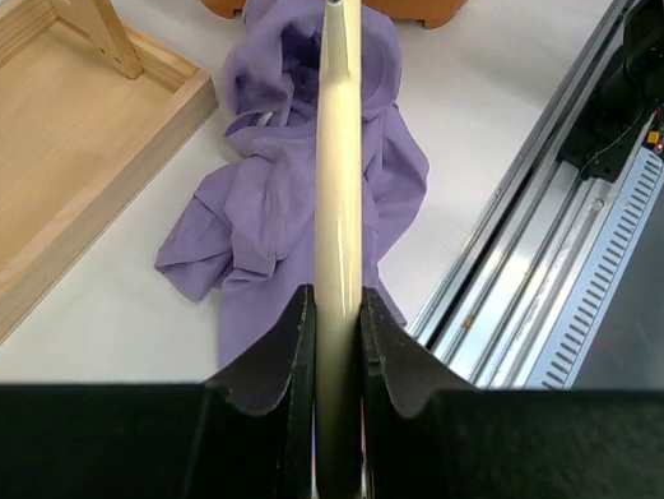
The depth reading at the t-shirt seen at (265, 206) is 17.2 in.
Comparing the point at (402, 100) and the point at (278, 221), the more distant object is the point at (402, 100).
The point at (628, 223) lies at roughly 20.9 in from the camera.
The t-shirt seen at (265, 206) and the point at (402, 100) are 9.3 in apart.
